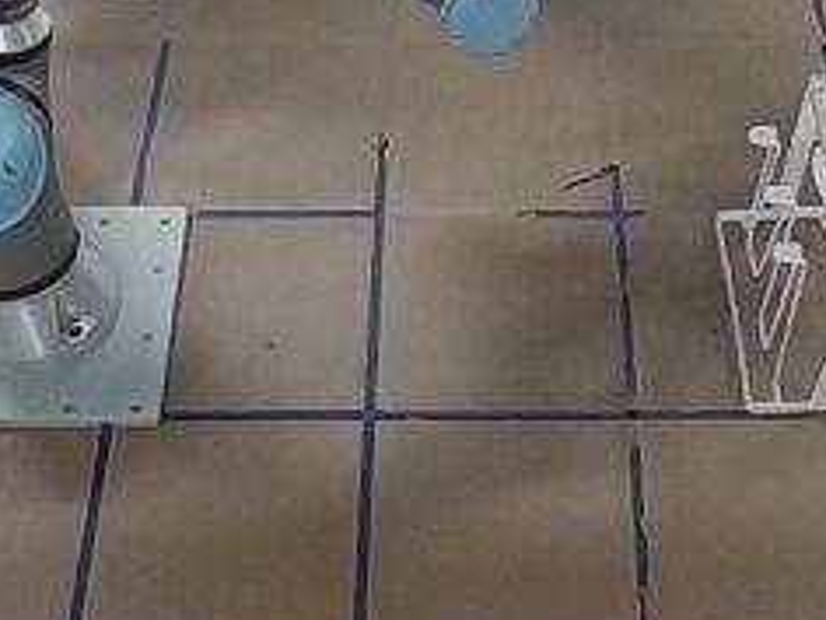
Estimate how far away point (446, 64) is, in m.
1.400
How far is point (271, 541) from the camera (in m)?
1.117
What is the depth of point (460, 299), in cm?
124.3
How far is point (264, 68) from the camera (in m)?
1.398
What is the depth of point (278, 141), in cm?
135.0
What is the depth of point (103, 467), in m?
1.157
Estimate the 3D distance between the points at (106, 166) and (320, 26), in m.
0.295
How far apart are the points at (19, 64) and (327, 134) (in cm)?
34.3
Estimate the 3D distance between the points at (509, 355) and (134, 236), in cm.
39.1
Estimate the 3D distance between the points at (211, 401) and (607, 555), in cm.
39.0
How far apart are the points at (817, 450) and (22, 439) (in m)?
0.715
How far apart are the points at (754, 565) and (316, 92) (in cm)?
69.8
